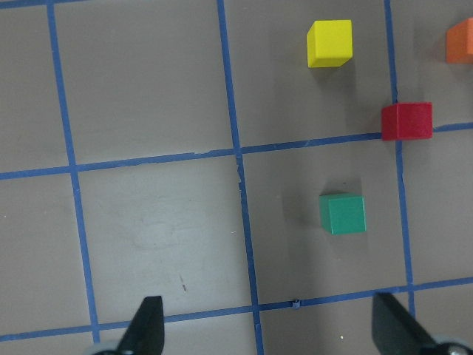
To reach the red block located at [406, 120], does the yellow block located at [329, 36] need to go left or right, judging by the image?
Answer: right
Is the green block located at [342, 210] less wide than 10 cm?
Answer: yes
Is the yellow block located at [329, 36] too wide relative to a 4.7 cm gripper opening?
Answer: yes
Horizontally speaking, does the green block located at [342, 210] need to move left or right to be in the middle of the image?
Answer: left
